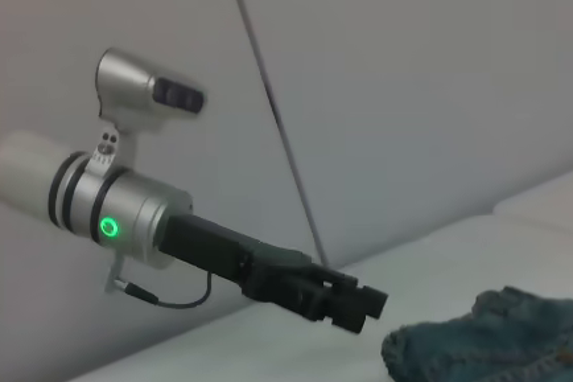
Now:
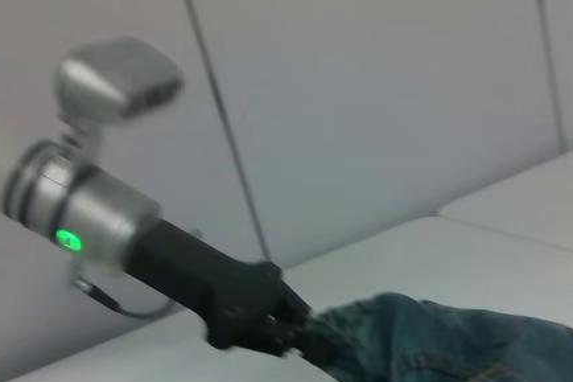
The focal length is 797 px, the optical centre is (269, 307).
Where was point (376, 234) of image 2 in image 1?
[430, 234]
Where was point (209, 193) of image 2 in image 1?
[266, 196]
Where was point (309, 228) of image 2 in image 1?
[363, 228]
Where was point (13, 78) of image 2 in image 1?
[82, 90]
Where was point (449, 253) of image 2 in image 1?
[503, 251]
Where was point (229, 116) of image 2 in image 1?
[285, 121]
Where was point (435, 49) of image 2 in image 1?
[487, 50]
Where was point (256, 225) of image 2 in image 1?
[312, 226]
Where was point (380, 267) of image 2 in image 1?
[434, 266]
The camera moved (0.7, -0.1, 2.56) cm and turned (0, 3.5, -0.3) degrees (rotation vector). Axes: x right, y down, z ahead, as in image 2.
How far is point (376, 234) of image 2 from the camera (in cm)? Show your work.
Same point in image 1: (430, 234)
Lens distortion: small
Corrected for the turn = (430, 234) rotated by (0, -3.5, 0.3) degrees = (380, 235)
Shift in x = 380 - 376 = 4 px, too small to triangulate
Estimated depth ≈ 89.4 cm
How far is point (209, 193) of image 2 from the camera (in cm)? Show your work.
Same point in image 1: (266, 196)
Lens distortion: small
Corrected for the turn = (266, 196) rotated by (0, -3.5, 0.3) degrees = (218, 196)
Shift in x = 218 - 209 = 9 px, too small to triangulate
Estimated depth ≈ 81.9 cm
